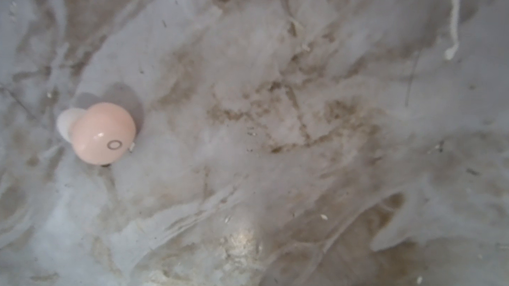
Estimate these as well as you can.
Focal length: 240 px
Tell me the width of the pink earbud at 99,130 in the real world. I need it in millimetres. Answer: roughly 20 mm
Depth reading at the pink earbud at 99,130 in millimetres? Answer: roughly 76 mm
